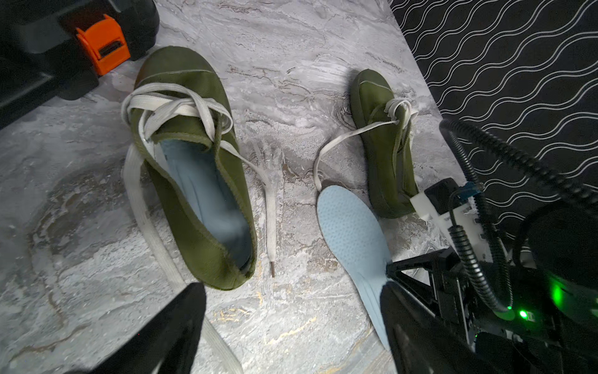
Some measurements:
[request] To close the sideways distance to the orange latch, should the arm shift left or right as seen by the wrist camera?
[reply] left
[request] A time-of-flight sensor at the camera times light round trips. Which gives the shorter round trip: the insole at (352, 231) or the green shoe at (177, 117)?
[reply] the green shoe
[request] To list the insole after the green shoe when naming things across the image from one edge to the other, which edge, left or right, do you begin at?
[reply] left
[request] If the green shoe were shoved straight toward the insole, which way would it slide in the camera's view, right or left?
[reply] right
